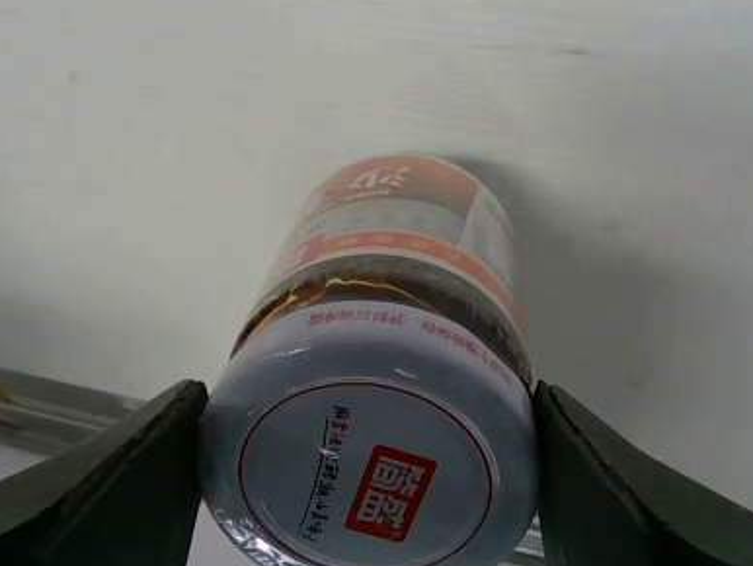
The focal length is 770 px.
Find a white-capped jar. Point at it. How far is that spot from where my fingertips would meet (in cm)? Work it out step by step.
Where the fingertips would meet: at (371, 401), depth ≈ 14.9 cm
White-capped jar: at (371, 469), depth ≈ 12.8 cm
Ahead = object depth - fingertip depth = 12.8 - 14.9 = -2.1 cm
Right of the fingertips ≈ 0.1 cm
Down from the fingertips ≈ 0.9 cm
Distance = sqrt(ahead^2 + right^2 + down^2) = sqrt((-2.1)^2 + 0.1^2 + 0.9^2) = 2.3 cm
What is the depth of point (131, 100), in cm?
26.2
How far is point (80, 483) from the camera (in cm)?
9.0
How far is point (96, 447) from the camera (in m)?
0.104
